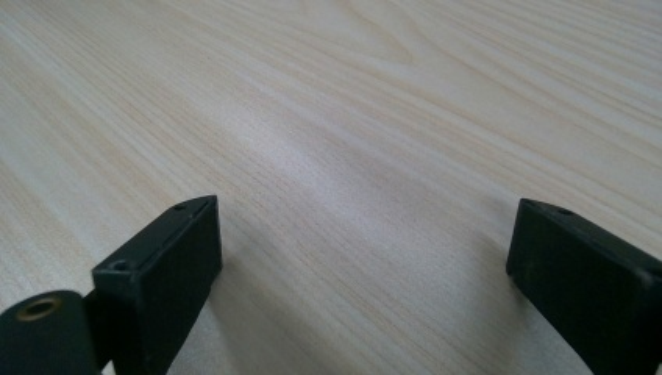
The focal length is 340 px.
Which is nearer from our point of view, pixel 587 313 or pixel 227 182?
pixel 587 313

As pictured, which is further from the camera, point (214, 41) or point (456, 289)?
point (214, 41)

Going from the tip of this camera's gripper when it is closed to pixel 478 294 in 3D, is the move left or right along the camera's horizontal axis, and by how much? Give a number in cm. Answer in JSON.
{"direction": "right", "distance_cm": 3.3}

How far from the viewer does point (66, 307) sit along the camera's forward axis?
47mm

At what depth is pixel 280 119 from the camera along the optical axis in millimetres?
125

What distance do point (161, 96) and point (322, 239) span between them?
86 mm

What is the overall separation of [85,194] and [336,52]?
0.351ft

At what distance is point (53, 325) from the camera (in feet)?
0.146

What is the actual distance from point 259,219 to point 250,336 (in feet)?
0.112

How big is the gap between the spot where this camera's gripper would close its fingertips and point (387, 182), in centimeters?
1.5

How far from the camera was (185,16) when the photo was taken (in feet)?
0.503

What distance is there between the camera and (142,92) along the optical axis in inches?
5.19

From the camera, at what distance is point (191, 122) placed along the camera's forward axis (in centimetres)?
12.5

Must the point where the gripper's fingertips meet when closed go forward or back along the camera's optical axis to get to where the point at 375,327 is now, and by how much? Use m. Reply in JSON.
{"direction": "back", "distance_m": 0.021}

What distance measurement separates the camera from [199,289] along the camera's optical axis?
0.231ft

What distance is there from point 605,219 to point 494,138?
0.138 ft

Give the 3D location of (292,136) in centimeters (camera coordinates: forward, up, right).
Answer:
(12.2, 1.9, -1.3)

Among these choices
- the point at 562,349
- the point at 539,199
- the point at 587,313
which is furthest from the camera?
the point at 539,199

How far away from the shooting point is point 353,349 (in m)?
0.089

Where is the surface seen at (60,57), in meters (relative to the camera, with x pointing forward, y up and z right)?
(0.142, 0.055, -0.114)

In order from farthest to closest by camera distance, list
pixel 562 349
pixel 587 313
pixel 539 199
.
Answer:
pixel 539 199, pixel 562 349, pixel 587 313

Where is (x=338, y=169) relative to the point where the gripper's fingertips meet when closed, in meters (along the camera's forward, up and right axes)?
(0.003, 0.015, -0.006)

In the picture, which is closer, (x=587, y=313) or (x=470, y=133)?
(x=587, y=313)

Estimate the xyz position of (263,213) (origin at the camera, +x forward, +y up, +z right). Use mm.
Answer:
(108, -8, -21)

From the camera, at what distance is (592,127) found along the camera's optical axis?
12.3 cm

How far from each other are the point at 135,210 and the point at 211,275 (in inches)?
1.55
